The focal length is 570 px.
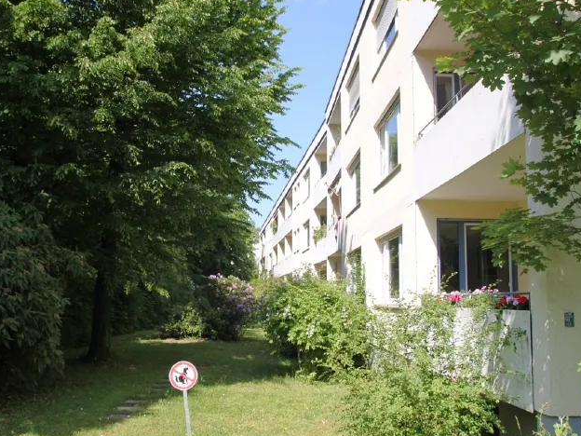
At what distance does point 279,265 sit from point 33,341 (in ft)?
123

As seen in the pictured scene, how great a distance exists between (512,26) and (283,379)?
1099 cm

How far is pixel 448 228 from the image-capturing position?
10542 mm

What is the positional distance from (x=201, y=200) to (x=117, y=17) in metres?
4.38

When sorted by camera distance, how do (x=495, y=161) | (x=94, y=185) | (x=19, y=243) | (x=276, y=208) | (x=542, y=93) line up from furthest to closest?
(x=276, y=208), (x=94, y=185), (x=19, y=243), (x=495, y=161), (x=542, y=93)

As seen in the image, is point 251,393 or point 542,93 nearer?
point 542,93

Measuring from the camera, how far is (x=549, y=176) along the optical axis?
4607 mm

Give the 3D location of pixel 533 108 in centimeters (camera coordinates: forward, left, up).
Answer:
(427, -180, 81)

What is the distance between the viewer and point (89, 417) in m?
9.33

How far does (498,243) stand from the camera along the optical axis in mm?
5268

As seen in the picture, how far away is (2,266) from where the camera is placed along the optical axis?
903 centimetres

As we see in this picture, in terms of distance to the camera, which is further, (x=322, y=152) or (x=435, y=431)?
(x=322, y=152)

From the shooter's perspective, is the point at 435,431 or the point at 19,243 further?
the point at 19,243

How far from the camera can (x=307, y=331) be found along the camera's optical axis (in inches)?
502

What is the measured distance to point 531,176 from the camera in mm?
4773

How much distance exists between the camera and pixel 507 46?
4244mm

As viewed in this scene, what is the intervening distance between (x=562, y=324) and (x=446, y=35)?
19.0 ft

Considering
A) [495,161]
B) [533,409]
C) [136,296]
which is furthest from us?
[136,296]

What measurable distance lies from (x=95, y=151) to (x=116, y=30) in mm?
2645

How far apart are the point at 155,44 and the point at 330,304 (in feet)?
22.3

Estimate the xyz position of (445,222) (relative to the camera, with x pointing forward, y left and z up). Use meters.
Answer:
(10.49, -2.83, -0.08)

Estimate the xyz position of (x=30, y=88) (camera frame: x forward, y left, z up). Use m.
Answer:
(10.38, 4.80, 2.38)

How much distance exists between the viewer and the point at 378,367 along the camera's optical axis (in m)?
6.71
